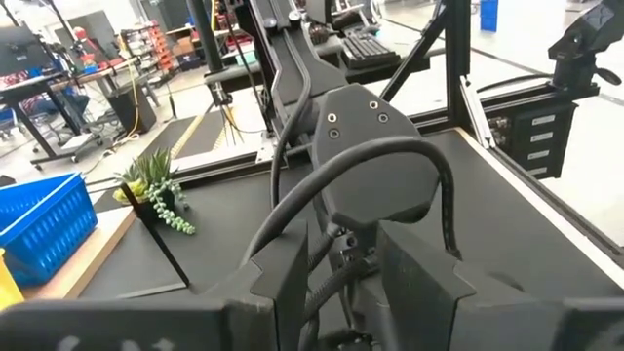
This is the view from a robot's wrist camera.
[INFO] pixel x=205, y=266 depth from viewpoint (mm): 486
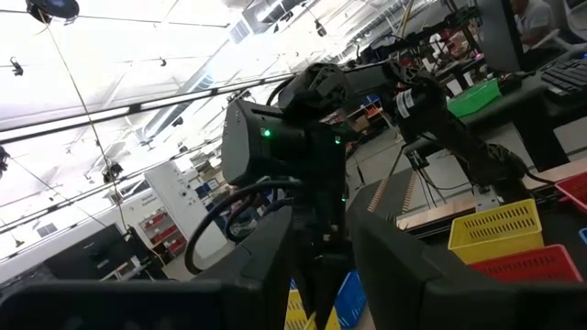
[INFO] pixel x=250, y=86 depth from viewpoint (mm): 4105
